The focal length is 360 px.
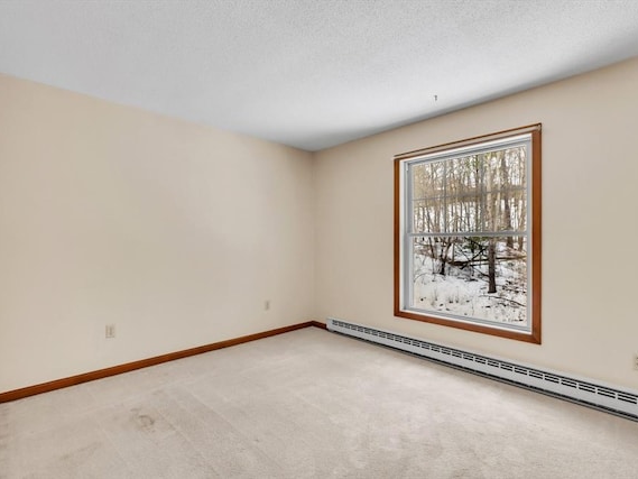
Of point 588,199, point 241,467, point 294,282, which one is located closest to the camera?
point 241,467

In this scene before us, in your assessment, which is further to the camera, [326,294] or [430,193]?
[326,294]

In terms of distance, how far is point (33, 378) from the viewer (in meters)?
2.75

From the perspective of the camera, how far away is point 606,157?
2534 mm

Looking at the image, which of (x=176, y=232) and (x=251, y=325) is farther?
(x=251, y=325)

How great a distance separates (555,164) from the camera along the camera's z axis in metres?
2.76

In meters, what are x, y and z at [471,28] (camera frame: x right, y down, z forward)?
(0.89, -1.23, 2.07)

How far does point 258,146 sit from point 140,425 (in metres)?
3.13

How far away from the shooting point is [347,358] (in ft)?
11.7

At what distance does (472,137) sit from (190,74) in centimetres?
247

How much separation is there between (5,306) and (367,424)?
2735mm

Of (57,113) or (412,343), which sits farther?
(412,343)

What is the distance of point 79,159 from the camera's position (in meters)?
2.99

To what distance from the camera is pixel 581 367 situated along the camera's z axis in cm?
264

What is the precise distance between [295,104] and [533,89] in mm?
1985

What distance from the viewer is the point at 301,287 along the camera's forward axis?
483 cm

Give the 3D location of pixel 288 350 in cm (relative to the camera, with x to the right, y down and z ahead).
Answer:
(-32, 120, 384)

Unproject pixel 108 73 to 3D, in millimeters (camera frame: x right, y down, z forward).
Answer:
(-1550, -1222, 2623)

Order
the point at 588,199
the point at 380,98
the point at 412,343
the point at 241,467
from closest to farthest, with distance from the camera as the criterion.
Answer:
the point at 241,467
the point at 588,199
the point at 380,98
the point at 412,343

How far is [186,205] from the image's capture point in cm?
368

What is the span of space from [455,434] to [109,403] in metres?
2.41

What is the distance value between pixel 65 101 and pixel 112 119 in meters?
0.35

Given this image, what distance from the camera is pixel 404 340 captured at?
375 centimetres
